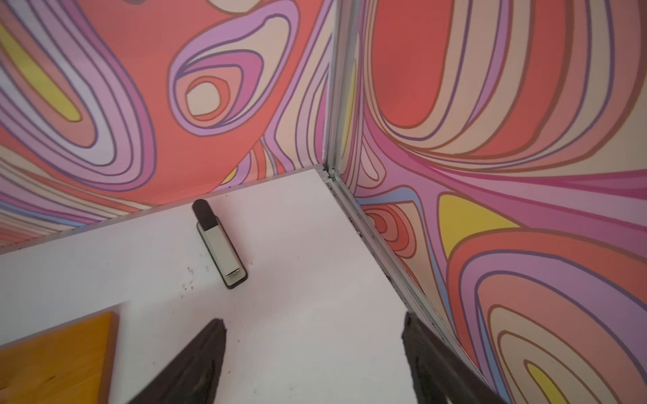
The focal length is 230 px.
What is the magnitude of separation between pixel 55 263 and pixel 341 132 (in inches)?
22.98

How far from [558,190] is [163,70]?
1.689 feet

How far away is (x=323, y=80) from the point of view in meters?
0.469

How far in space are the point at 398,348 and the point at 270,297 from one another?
19.6 centimetres

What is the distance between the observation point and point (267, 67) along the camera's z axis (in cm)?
41.4

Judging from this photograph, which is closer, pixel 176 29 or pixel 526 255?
pixel 526 255

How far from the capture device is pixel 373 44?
36.8 cm

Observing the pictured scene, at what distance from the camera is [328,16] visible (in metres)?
0.396

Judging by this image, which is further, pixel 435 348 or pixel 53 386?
pixel 53 386

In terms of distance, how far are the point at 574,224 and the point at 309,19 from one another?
0.434m

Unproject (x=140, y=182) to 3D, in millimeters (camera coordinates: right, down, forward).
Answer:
(-339, -37, 452)

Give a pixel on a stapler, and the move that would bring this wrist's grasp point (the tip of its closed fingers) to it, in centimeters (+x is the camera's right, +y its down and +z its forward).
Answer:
(218, 244), offset (-14.6, 1.4, 26.9)

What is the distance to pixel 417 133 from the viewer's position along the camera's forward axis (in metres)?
0.328

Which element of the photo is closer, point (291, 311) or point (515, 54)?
point (515, 54)

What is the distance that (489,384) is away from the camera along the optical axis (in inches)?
12.73

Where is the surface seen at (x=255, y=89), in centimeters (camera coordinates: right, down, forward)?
(-10.4, -20.1, 43.0)

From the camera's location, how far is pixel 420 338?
0.079 meters

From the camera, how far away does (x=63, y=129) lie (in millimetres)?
357
